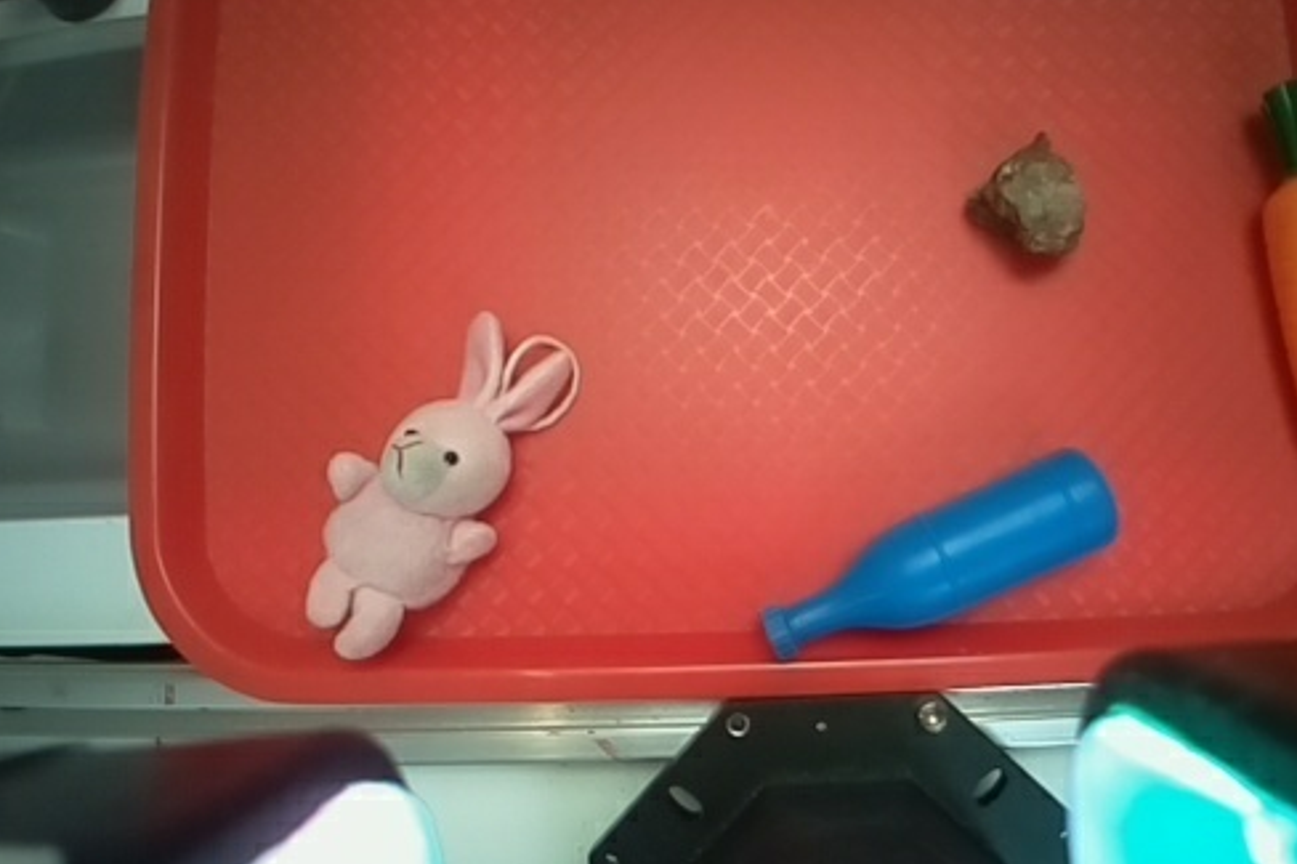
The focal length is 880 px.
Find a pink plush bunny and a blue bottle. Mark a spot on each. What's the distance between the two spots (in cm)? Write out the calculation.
Pink plush bunny: at (423, 495), depth ≈ 25.9 cm
Blue bottle: at (947, 554), depth ≈ 24.9 cm
Gap in the image plane ≈ 15.4 cm
Depth gap = 25.9 - 24.9 = 1.0 cm
Distance = sqrt(gap in the image plane^2 + depth gap^2) = sqrt(15.4^2 + 1.0^2) = 15.4 cm
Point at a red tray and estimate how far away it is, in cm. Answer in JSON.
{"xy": [184, 301], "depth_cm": 27.8}
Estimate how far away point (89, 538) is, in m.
0.287
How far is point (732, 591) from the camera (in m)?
0.279
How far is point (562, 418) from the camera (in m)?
0.283
